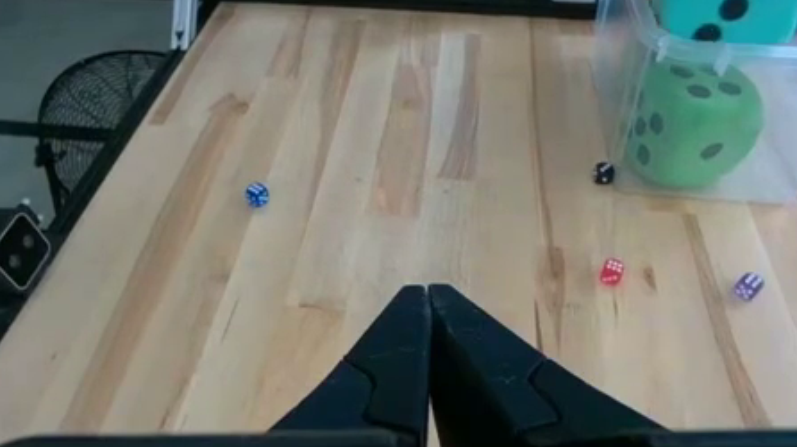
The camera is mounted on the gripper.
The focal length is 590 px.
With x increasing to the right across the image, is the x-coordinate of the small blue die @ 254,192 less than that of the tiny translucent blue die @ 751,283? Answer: yes
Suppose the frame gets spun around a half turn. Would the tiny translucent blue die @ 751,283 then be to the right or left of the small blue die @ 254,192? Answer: left
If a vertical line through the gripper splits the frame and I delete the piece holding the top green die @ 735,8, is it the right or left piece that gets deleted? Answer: right
